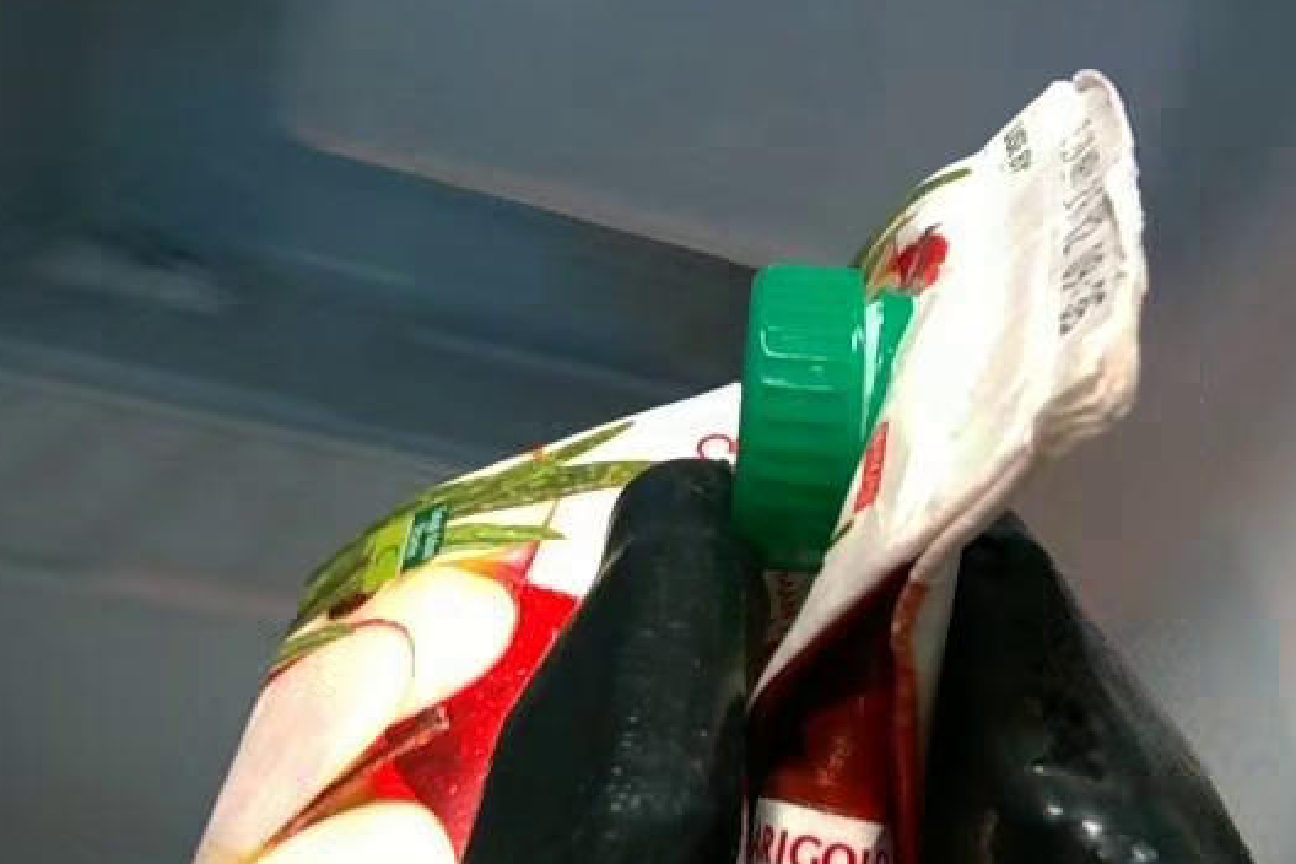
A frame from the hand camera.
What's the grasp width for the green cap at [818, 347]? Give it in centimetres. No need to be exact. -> 1 centimetre
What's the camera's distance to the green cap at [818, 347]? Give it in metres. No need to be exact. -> 0.08 metres
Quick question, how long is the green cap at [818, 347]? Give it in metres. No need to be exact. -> 0.03 metres
